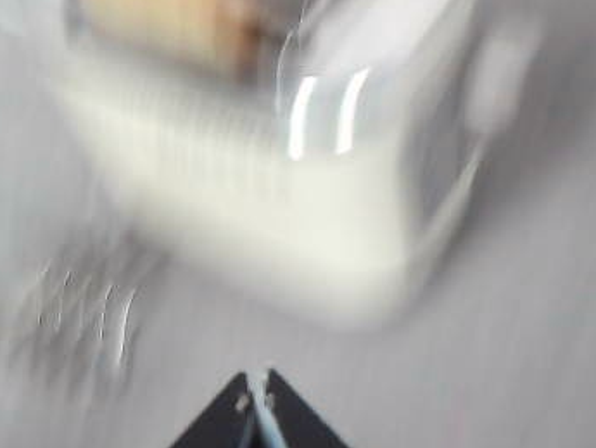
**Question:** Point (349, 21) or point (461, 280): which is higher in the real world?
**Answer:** point (349, 21)

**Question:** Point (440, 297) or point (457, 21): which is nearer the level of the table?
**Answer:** point (440, 297)

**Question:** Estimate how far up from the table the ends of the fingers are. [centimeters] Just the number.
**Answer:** 33.2

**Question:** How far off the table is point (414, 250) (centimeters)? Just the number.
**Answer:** 4.2

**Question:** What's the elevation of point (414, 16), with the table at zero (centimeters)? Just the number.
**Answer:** 18.5

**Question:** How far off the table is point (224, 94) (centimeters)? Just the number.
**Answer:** 17.2

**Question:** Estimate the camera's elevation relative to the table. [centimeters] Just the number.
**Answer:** 44.9

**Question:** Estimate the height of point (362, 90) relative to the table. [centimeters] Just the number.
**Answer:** 17.9

